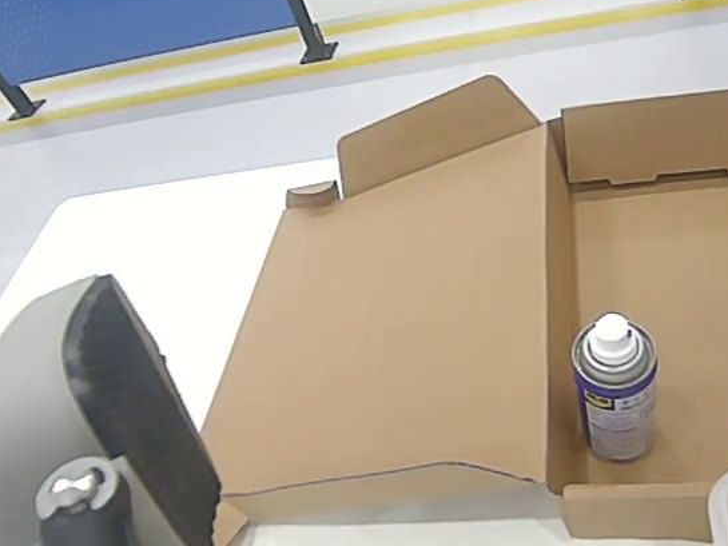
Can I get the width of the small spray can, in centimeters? Just about 4.3 cm.
